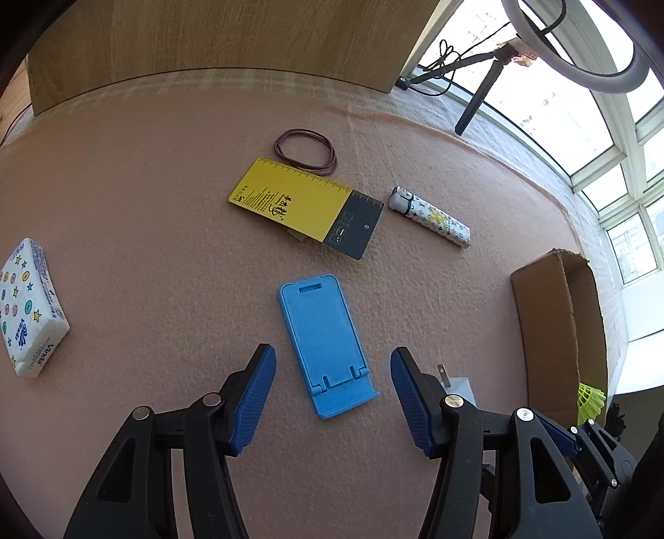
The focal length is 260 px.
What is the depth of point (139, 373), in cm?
10.1
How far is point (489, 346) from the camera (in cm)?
18.4
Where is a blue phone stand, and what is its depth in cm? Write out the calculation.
Position in the image: (325, 346)
Opposite edges: (296, 355), (356, 333)
Apparent size = sqrt((356 - 296)^2 + (355 - 333)^2) = 64 px
Physical size ≈ 3.6 cm
Distance = focal length * physical size / apparent size = 260 * 3.6 / 64 = 14.6 cm
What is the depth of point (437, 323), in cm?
17.3
